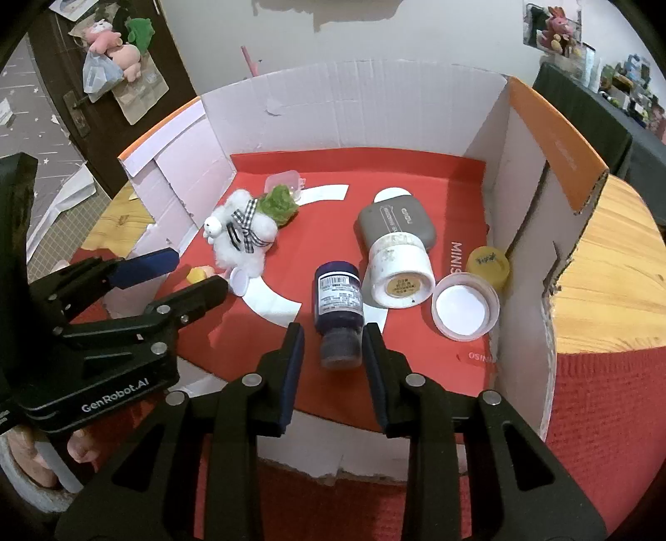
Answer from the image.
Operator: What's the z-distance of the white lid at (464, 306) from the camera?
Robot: 5.4 in
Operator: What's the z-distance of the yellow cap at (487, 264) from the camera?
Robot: 5.5 in
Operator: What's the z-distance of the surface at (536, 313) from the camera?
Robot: 3.6 in
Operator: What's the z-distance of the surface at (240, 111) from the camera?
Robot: 8.0 in
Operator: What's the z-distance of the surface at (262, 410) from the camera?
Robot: 2.6 in
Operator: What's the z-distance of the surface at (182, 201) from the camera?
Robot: 8.2 in
